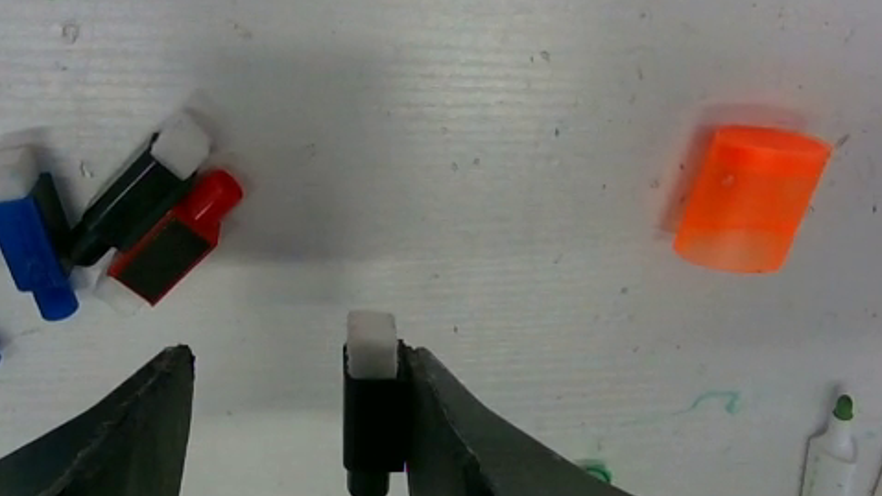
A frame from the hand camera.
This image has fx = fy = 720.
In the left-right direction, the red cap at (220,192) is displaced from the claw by 1.9 cm left.
